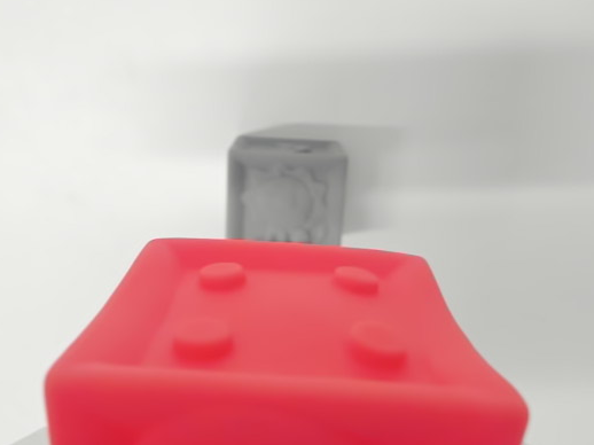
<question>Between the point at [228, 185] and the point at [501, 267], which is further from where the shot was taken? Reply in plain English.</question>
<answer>The point at [501, 267] is deeper.</answer>
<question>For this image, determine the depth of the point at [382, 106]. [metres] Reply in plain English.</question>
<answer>I'd say 0.309 m.</answer>
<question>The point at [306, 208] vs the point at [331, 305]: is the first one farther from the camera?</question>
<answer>Yes.</answer>
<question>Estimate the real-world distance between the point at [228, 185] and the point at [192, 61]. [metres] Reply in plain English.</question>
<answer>I'd say 0.078 m.</answer>
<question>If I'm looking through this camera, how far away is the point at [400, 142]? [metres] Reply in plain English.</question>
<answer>That's 0.314 m.</answer>
